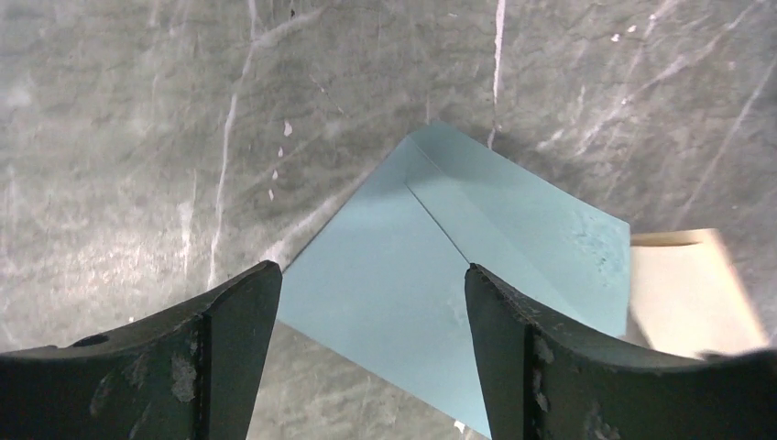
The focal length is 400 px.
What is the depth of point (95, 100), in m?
0.145
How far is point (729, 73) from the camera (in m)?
0.238
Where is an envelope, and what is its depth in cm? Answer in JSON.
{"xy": [449, 210], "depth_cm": 21.0}
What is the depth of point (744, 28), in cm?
22.9
